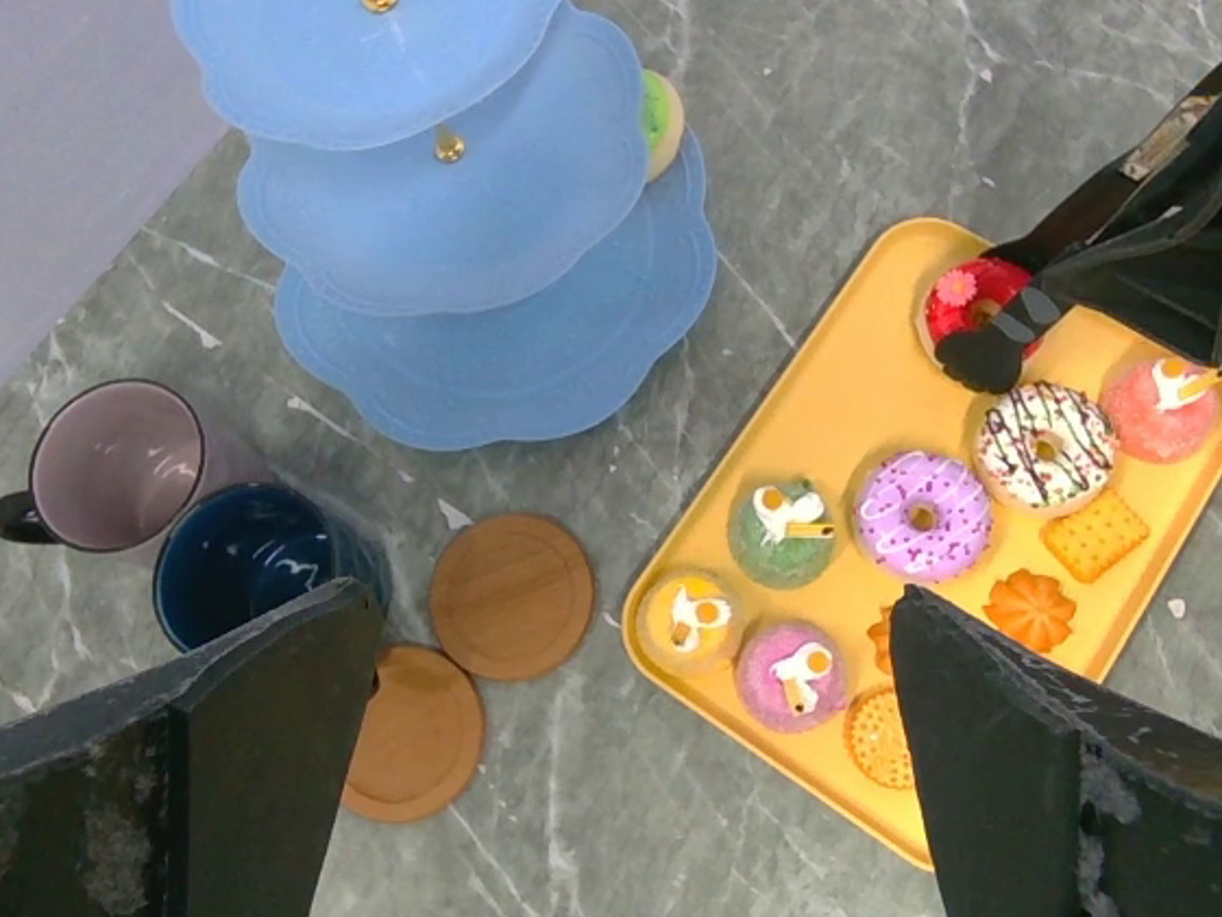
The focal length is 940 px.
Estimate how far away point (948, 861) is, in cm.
11.9
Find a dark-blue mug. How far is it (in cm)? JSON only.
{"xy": [255, 547], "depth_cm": 48.9}
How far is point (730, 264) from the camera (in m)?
0.555
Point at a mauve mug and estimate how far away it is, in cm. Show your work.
Pixel: (133, 456)
Endpoints: (23, 541), (202, 416)
Span in pixels = sqrt((202 - 23)**2 + (541 - 416)**2) = 218 px
True span ~ 10.9 cm
Depth = focal length * true span / span in pixels = 940 * 10.9 / 218 = 47.0 cm
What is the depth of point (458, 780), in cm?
48.2
